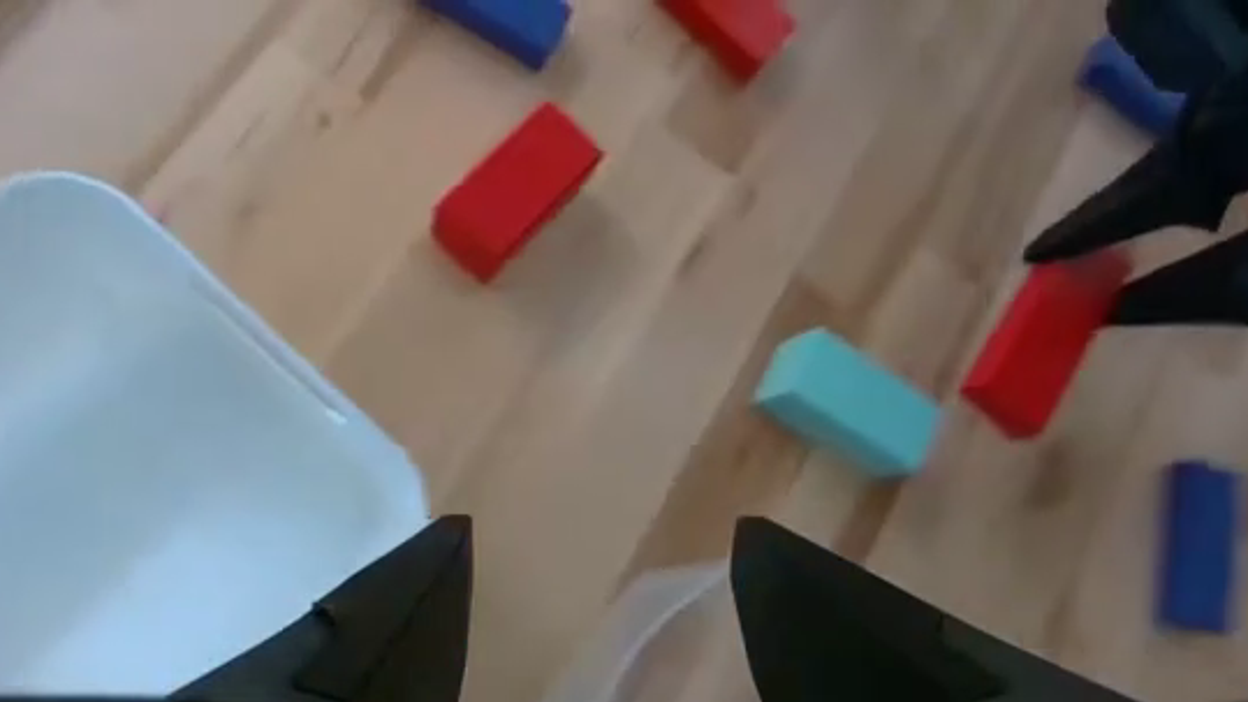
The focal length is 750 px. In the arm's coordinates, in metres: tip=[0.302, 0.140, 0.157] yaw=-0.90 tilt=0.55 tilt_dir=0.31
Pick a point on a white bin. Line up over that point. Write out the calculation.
White bin: pixel (56, 464)
Where the gripper would land: (476, 552)
Gap right in the image: about -0.142 m
Gap up in the image: about 0.028 m
Image right, in the arm's axes = (cos(yaw), sin(yaw)) = (cos(-0.90), sin(-0.90)) = (0.622, -0.783)
Image up, in the arm's axes = (-sin(yaw), cos(yaw)) = (0.783, 0.622)
Move = gap right * image right + gap up * image up = -0.142 * (0.622, -0.783) + 0.028 * (0.783, 0.622) = (-0.066, 0.129) m
Goal = tip + move = (0.302, 0.140) + (-0.066, 0.129) = (0.236, 0.269) m
Length of the move = sqrt((-0.066)^2 + 0.129^2) = 0.145 m
Lined up before moving (within 0.02 m)? 0.145 >= 0.02, so no
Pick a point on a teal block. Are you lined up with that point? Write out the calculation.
Teal block: pixel (848, 399)
Where the gripper would land: (476, 552)
Gap right in the image: about 0.138 m
Gap up in the image: about 0.058 m
Image right, in the arm's axes = (cos(yaw), sin(yaw)) = (cos(-0.90), sin(-0.90)) = (0.622, -0.783)
Image up, in the arm's axes = (-sin(yaw), cos(yaw)) = (0.783, 0.622)
Move = gap right * image right + gap up * image up = 0.138 * (0.622, -0.783) + 0.058 * (0.783, 0.622) = (0.131, -0.072) m
Goal = tip + move = (0.302, 0.140) + (0.131, -0.072) = (0.433, 0.068) m
Length of the move = sqrt(0.131^2 + (-0.072)^2) = 0.149 m
Lined up (within 0.02 m)? 0.149 >= 0.02, so no
